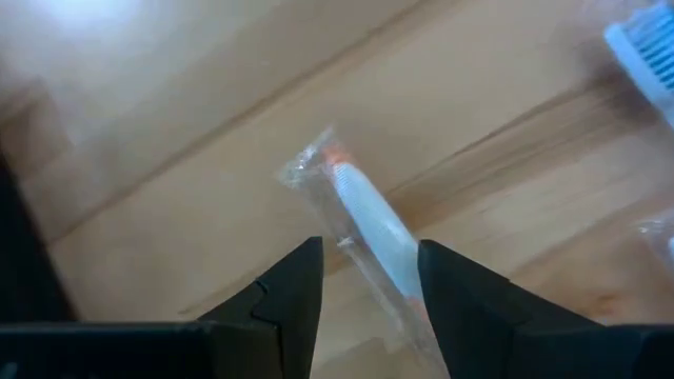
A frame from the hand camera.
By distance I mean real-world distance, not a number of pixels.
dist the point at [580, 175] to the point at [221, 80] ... 13.7 cm
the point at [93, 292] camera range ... 14.5 cm
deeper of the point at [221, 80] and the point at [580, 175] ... the point at [221, 80]
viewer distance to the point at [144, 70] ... 14.3 cm
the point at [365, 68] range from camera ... 12.8 cm
